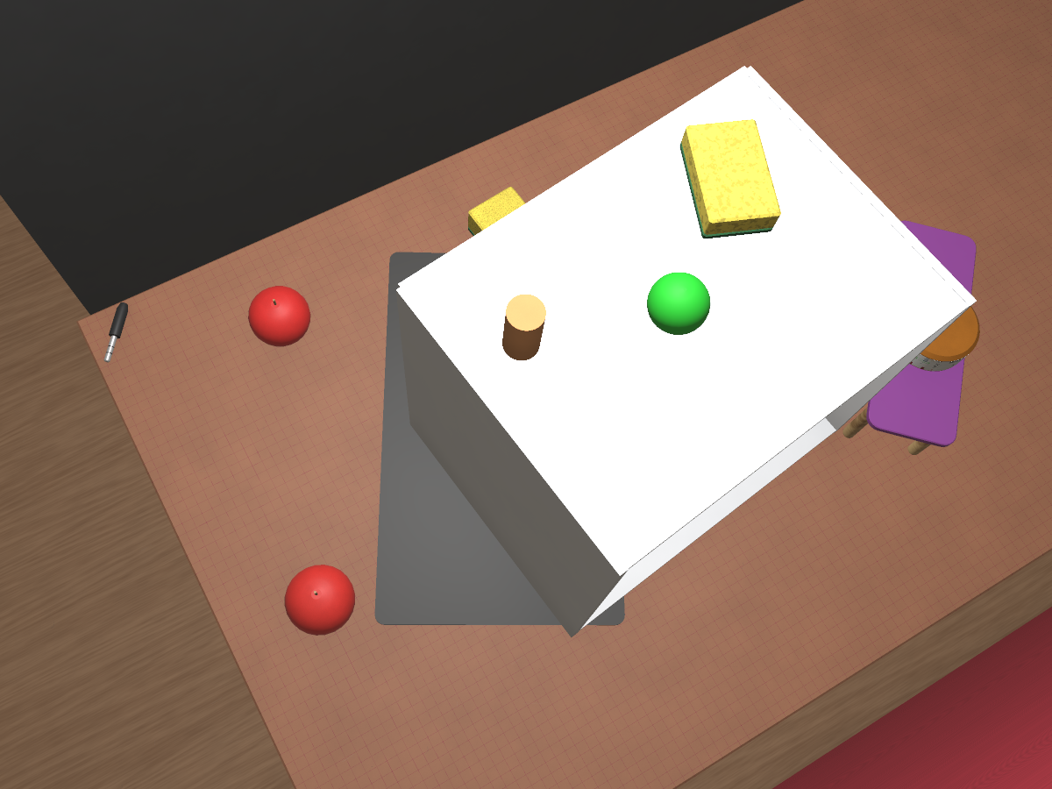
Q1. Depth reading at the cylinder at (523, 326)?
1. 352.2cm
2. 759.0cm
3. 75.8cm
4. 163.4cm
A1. 3

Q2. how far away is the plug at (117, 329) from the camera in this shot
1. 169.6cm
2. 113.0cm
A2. 2

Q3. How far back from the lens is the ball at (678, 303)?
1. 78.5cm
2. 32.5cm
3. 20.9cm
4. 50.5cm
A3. 1

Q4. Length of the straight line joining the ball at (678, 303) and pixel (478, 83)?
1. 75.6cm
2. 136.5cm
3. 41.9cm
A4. 1

